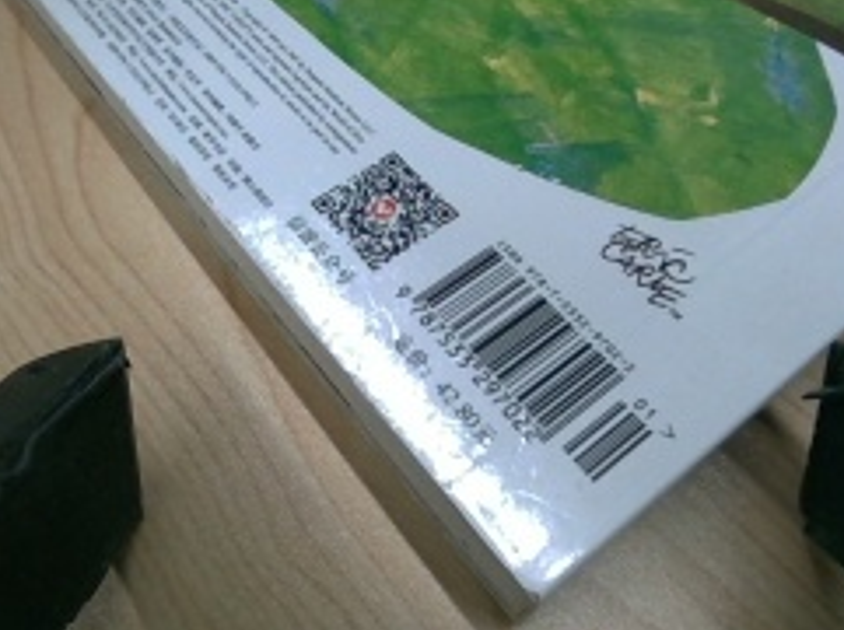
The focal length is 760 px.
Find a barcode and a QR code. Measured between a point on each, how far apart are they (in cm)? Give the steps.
Barcode: pixel (555, 372), depth ≈ 9.4 cm
QR code: pixel (383, 211), depth ≈ 10.4 cm
Difference across the image ≈ 3.0 cm
Depth difference = 10.4 − 9.4 = 1.0 cm
Total distance = √(difference across the image² + depth difference²) = √(3.0² + 1.0²) = 3.2 cm
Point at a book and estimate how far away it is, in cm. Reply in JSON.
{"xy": [569, 141], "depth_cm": 10.9}
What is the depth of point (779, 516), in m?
0.101
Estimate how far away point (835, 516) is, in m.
0.082
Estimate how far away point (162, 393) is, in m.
0.110
